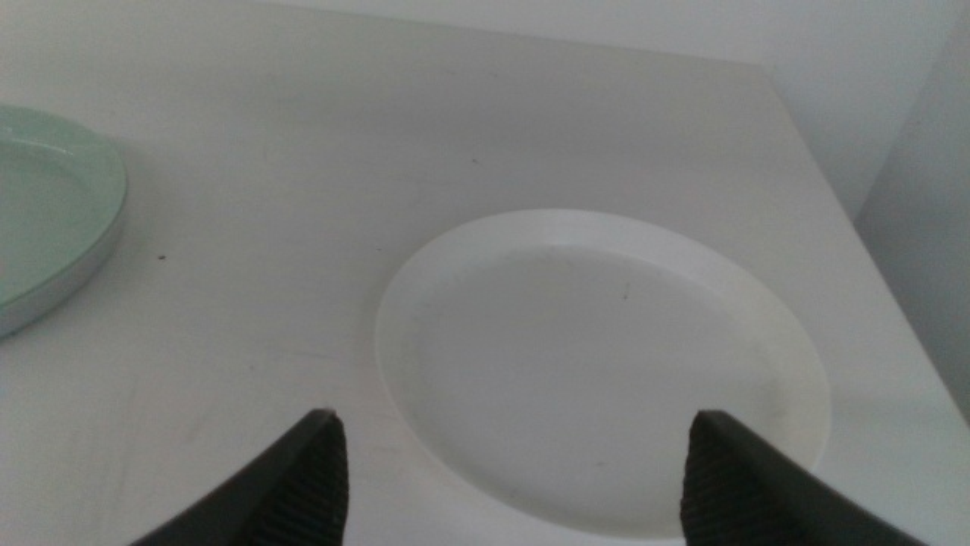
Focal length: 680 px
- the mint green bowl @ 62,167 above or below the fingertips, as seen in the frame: above
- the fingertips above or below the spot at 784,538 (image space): above
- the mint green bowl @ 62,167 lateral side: left
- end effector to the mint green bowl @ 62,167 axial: 27.4 cm
